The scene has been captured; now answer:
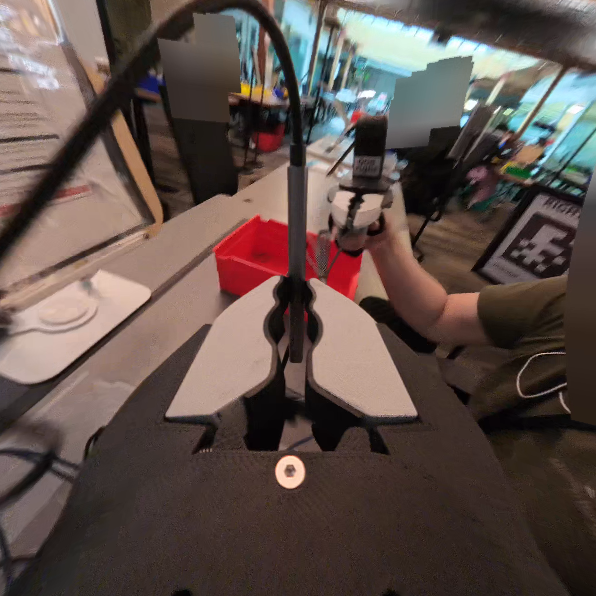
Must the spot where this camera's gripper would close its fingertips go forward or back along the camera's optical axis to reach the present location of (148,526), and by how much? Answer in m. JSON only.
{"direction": "back", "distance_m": 0.101}

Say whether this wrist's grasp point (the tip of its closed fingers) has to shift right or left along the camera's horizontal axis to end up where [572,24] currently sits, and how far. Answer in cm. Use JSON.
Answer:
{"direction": "right", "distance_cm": 416.4}

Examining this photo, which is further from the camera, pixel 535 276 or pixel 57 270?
pixel 535 276

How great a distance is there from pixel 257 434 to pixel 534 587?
35.0 centimetres

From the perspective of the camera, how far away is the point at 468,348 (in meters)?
1.703

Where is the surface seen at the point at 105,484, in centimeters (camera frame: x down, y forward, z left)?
(3.9, 5.2, 4.0)

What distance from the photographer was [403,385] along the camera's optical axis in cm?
7.1

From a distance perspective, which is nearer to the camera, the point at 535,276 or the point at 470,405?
the point at 470,405

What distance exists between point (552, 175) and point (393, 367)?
6575 millimetres

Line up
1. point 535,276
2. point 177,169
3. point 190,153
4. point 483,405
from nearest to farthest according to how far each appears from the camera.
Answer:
point 483,405
point 535,276
point 190,153
point 177,169

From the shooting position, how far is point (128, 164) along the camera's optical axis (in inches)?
15.18

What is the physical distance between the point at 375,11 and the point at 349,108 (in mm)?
1802

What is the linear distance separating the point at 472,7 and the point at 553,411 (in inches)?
259.98

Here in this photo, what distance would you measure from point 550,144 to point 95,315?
23.362 feet

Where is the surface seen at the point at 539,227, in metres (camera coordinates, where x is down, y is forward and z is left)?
(-0.200, 0.704, -0.680)

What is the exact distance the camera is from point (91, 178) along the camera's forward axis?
0.334 metres

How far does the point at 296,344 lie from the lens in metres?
0.143

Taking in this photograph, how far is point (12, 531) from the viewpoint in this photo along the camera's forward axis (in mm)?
238

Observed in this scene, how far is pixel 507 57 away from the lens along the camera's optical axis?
178.87 inches

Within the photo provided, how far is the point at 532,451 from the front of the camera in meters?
0.336

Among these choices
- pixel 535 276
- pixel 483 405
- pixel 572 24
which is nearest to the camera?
pixel 483 405

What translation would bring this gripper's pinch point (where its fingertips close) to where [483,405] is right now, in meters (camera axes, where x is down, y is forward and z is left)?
(0.197, 0.292, -0.324)

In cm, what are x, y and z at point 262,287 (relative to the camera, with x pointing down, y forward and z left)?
(-0.5, 11.6, 1.7)

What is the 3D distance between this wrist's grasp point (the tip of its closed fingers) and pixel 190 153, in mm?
1034

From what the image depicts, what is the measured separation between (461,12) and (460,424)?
6.769 meters

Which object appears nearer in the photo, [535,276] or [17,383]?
[17,383]

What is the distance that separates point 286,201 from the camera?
106.7cm
